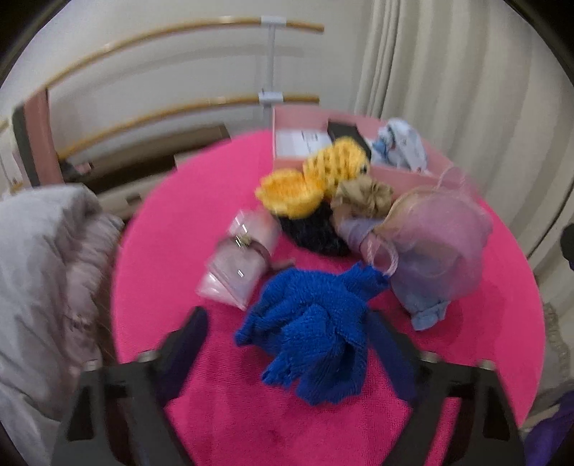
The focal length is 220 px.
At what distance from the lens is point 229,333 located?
0.176 meters

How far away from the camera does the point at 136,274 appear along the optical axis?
204mm

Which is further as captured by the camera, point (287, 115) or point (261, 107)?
point (261, 107)

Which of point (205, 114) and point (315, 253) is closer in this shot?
point (315, 253)

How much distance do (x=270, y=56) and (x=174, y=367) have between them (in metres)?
1.341

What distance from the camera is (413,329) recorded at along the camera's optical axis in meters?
0.192

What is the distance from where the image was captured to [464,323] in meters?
0.198

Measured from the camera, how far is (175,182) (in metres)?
0.310

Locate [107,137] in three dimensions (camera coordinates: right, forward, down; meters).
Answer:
(-0.948, 0.800, -0.576)

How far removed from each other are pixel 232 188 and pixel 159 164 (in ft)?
3.550

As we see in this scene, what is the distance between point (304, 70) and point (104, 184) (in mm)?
1482

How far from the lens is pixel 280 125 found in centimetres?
41.8

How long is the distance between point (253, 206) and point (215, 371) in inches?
8.09

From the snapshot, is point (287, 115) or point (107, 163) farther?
point (107, 163)

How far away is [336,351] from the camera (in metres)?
0.111

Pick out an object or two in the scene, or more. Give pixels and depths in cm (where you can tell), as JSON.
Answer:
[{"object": "beige scrunchie", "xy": [362, 197]}, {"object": "blue knitted cloth", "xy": [309, 340], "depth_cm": 10.9}, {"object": "pink round table", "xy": [222, 412], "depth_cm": 13.2}, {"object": "yellow crocheted toy", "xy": [315, 183]}, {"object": "grey quilt", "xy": [40, 286]}, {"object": "pink organza bag", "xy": [441, 243]}]

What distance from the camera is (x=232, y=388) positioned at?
146mm

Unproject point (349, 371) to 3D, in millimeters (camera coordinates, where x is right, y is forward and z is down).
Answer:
(36, 115, 73)
